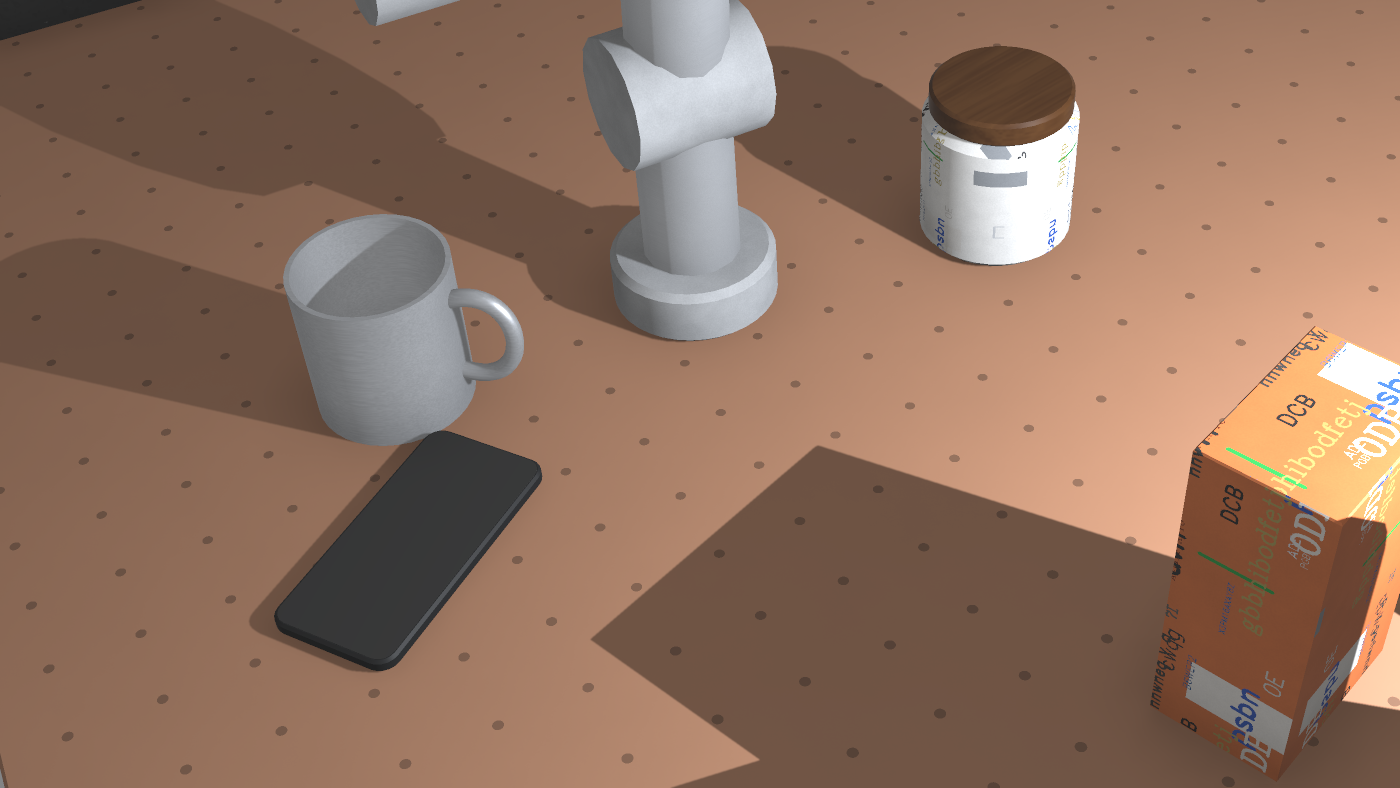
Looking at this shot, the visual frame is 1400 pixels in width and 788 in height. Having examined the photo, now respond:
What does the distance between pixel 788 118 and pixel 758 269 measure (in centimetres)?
20.0

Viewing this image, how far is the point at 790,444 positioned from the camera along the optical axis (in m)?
0.990

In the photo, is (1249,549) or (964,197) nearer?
(1249,549)

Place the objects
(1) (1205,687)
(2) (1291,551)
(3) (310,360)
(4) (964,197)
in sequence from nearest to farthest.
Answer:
(2) (1291,551), (1) (1205,687), (3) (310,360), (4) (964,197)

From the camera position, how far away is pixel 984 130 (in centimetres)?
102.1

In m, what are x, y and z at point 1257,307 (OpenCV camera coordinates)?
(0.317, -0.049, 1.046)

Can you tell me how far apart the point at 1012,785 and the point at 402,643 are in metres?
0.299

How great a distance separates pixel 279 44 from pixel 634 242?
1.300 feet

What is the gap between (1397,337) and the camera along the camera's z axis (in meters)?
1.020

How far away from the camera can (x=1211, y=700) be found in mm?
816

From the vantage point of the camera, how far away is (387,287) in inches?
41.10

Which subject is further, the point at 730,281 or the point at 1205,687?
the point at 730,281

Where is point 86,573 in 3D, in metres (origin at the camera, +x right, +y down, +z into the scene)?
(-0.318, 0.093, 0.954)

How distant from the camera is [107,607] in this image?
3.072 ft

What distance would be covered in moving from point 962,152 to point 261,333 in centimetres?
42.1

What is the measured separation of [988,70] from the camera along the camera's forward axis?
105.7cm

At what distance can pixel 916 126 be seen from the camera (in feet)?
3.919
